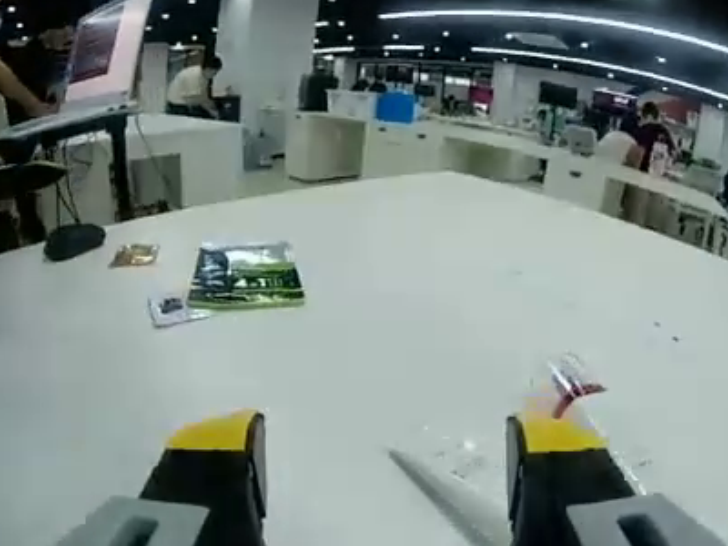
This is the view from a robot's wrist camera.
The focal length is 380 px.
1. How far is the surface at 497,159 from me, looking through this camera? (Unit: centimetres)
309.5 centimetres, roughly.
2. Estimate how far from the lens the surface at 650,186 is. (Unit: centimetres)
Looks like 178.9 centimetres.
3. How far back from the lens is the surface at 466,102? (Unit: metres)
Estimated at 4.988 metres.
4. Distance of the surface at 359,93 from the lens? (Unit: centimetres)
About 306.4 centimetres.
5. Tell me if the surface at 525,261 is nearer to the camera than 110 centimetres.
Yes
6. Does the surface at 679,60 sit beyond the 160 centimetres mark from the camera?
Yes
